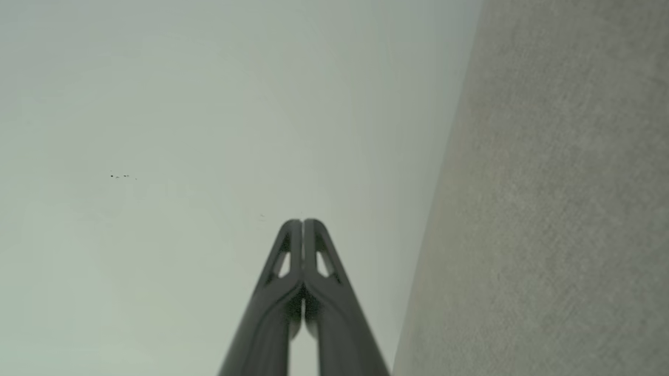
Prompt: Estimate the distance that separates the spot at pixel (289, 93) and the spot at pixel (417, 46). [meters] Number only.
Response: 0.194

Prompt: Estimate the distance that separates the spot at pixel (140, 365) and the spot at pixel (484, 250). [meters] Number only.
Response: 0.862

Prompt: Estimate the distance that separates the spot at pixel (378, 85) and the spot at pixel (620, 317). [meters] Number only.
Response: 0.453

